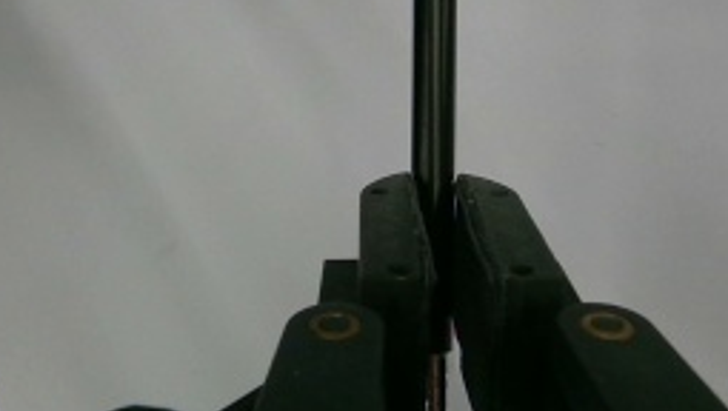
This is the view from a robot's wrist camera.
the surface at (683, 338) distance from viewpoint: 163 millimeters
farther item, the surface at (315, 329) vs the surface at (112, 406): The surface at (112, 406)
farther target (the surface at (669, 386), the surface at (4, 32)): The surface at (4, 32)
more distant of the surface at (443, 115) / the surface at (221, 121): The surface at (221, 121)
